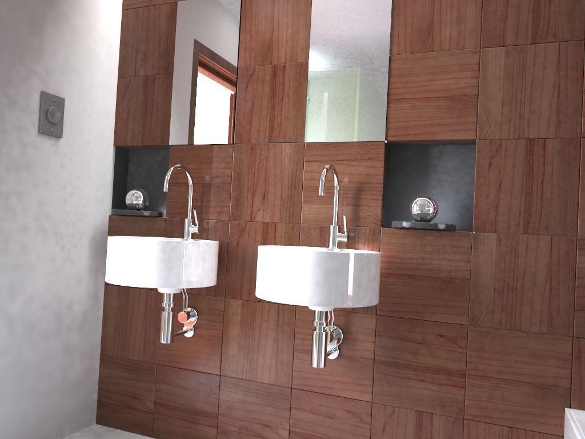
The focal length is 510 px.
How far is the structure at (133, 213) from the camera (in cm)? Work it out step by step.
Endpoints: (111, 211), (162, 214)
Physical size ≈ 22.9 cm
Apparent size = sqrt((162 - 111)^2 + (214 - 211)^2) = 51 px
Distance = focal length * physical size / apparent size = 510 * 22.9 / 51 = 229.0 cm
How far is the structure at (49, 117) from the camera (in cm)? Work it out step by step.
Endpoints: (52, 94), (49, 135)
Physical size ≈ 16.3 cm
Apparent size = sqrt((52 - 49)^2 + (135 - 94)^2) = 41 px
Distance = focal length * physical size / apparent size = 510 * 16.3 / 41 = 202.8 cm
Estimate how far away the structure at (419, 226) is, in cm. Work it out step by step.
Endpoints: (391, 224), (455, 227)
Physical size ≈ 22.9 cm
Apparent size = sqrt((455 - 391)^2 + (227 - 224)^2) = 64 px
Distance = focal length * physical size / apparent size = 510 * 22.9 / 64 = 182.5 cm
